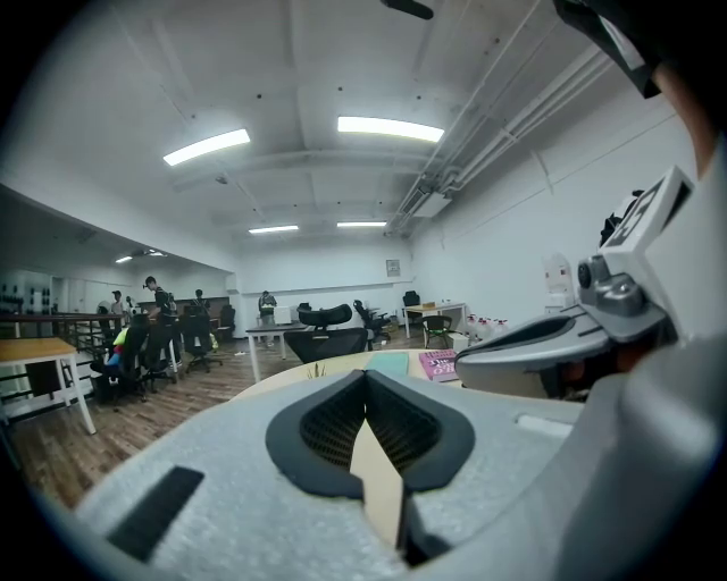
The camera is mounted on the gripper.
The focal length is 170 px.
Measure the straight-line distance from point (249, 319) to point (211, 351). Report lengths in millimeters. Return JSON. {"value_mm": 2503}
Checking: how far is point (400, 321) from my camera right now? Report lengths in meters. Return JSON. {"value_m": 5.356}
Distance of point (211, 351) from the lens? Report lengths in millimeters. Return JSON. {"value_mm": 2317}
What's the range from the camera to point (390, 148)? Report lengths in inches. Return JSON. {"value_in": 97.7}
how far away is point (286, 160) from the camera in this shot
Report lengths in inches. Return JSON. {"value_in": 95.3}
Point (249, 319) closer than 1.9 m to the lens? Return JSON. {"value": false}
